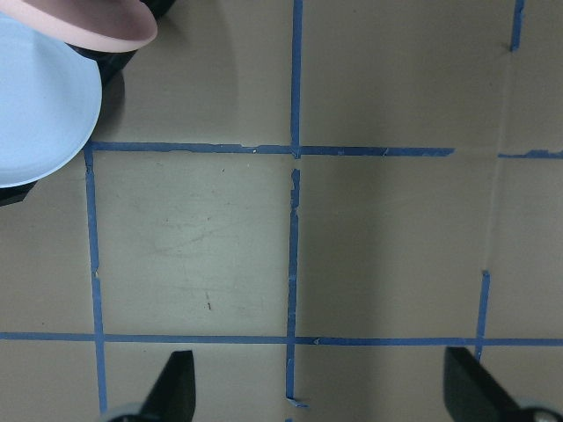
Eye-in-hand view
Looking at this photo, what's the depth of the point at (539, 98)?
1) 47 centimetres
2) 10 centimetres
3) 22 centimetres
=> 1
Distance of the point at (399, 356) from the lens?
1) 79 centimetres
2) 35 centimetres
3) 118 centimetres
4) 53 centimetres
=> 4
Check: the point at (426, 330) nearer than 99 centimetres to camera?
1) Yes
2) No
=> 1
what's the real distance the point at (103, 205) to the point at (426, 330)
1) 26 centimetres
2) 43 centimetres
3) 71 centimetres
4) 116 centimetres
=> 2
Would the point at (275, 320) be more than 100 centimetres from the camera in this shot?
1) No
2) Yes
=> 1
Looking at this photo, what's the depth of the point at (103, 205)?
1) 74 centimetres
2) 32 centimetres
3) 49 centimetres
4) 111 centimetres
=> 3
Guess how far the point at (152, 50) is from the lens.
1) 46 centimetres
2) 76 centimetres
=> 1
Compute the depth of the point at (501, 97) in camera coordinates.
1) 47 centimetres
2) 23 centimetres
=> 1
